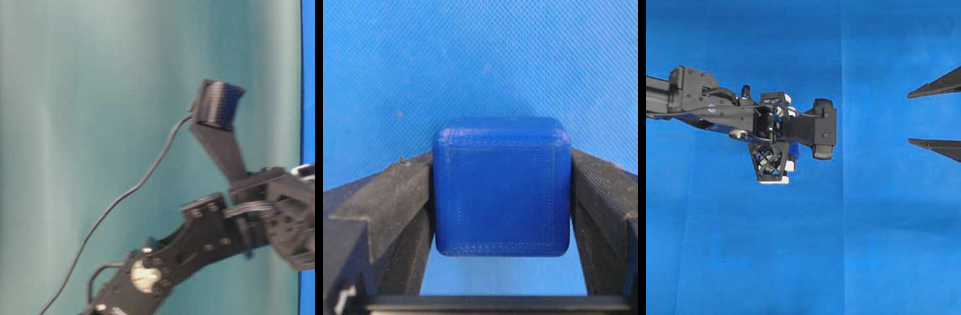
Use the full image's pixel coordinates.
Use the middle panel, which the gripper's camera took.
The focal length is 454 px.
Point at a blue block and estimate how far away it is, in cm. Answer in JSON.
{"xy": [501, 185], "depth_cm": 13.1}
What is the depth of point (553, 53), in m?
0.164
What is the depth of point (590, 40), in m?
0.163
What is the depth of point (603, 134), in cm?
17.1
